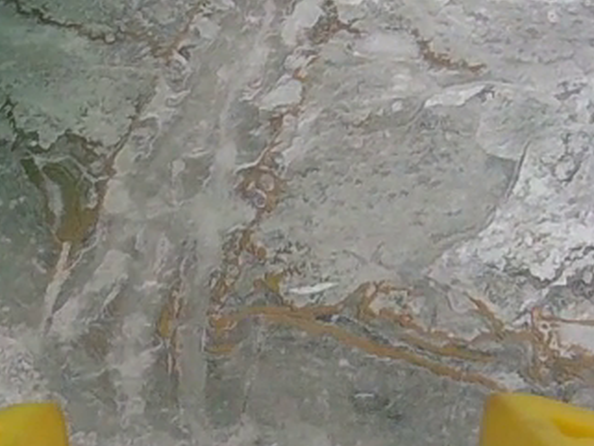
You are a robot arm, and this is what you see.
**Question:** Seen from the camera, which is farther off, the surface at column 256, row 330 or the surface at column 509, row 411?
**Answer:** the surface at column 256, row 330

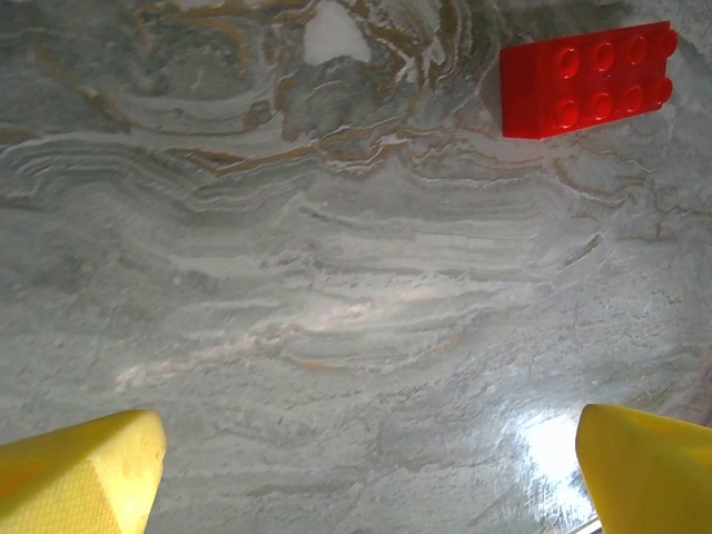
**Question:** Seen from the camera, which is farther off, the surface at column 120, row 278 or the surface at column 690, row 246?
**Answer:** the surface at column 690, row 246

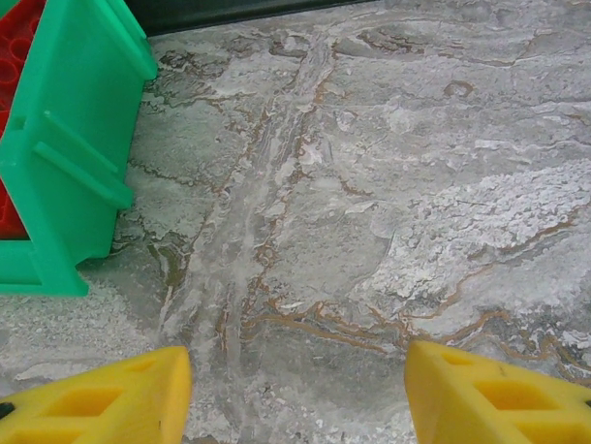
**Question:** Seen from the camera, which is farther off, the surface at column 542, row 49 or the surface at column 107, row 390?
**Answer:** the surface at column 542, row 49

